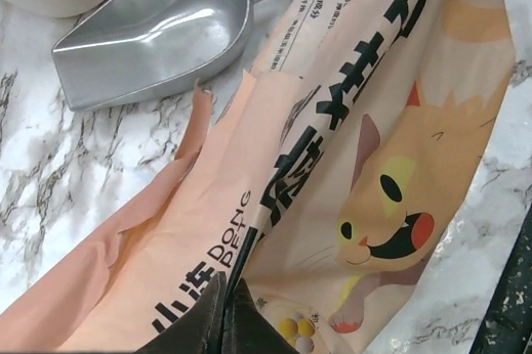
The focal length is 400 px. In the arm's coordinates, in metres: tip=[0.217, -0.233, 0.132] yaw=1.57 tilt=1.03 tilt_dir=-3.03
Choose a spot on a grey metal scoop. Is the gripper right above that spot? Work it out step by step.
Grey metal scoop: pixel (151, 41)
Where the gripper would land: (268, 292)
Gap right in the image ≈ -0.082 m
Gap up in the image ≈ 0.181 m
Image right, in the arm's axes = (cos(yaw), sin(yaw)) = (cos(1.57), sin(1.57)) = (0.001, 1.000)
Image up, in the arm's axes = (-sin(yaw), cos(yaw)) = (-1.000, 0.001)
Move = gap right × image right + gap up × image up = -0.082 × (0.001, 1.000) + 0.181 × (-1.000, 0.001) = (-0.181, -0.082) m
Target = tip + move = (0.217, -0.233) + (-0.181, -0.082) = (0.036, -0.315) m
Length of the move = √((-0.181)² + (-0.082)²) = 0.199 m
Lined up (within 0.02 m)? 0.199 ≥ 0.02, so no
